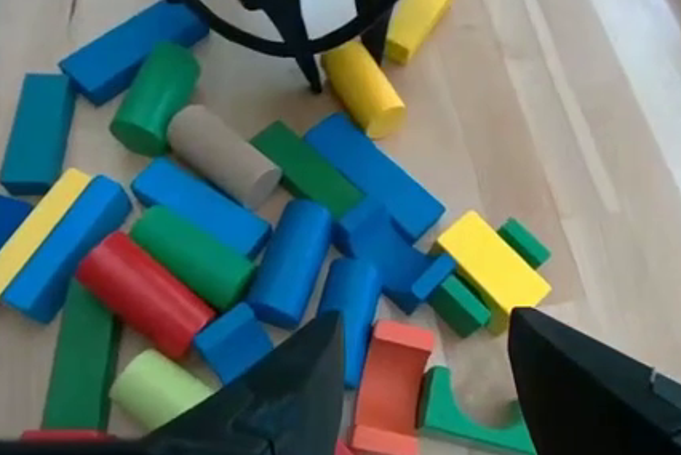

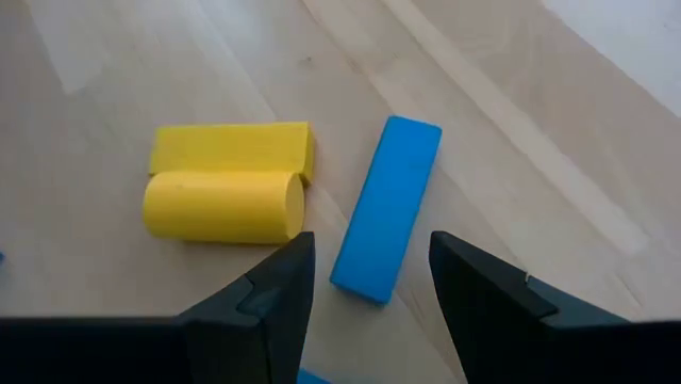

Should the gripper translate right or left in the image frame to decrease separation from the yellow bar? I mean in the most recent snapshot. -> left
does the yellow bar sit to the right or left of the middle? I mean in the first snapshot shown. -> left
